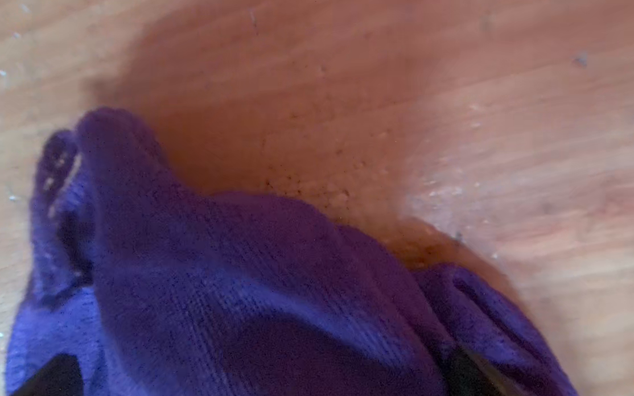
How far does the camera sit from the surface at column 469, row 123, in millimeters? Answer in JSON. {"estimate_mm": 116}
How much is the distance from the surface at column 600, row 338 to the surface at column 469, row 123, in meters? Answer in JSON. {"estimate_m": 0.087}
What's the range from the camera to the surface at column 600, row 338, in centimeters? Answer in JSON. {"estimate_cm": 14.7}
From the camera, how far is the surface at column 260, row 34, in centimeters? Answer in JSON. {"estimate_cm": 10.2}
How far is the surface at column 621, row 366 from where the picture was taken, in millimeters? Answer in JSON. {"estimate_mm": 152}
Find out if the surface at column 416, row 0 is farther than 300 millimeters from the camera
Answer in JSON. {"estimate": false}
